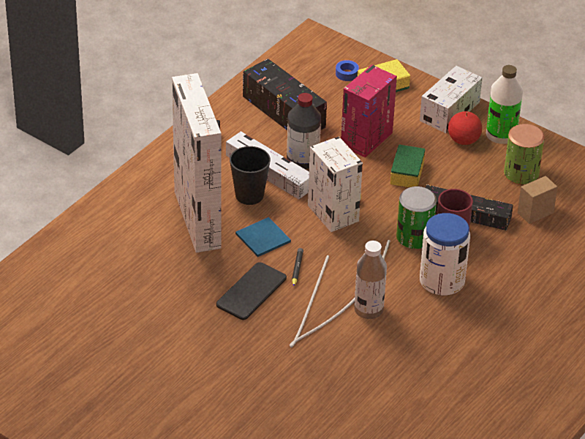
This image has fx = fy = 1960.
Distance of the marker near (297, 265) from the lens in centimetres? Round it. 389 cm
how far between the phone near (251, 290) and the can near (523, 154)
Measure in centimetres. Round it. 65 cm
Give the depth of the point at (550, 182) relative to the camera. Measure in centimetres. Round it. 400 cm
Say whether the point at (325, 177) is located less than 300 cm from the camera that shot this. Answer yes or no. No
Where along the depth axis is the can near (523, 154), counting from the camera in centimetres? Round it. 404 cm
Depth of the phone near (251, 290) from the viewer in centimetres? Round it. 384 cm
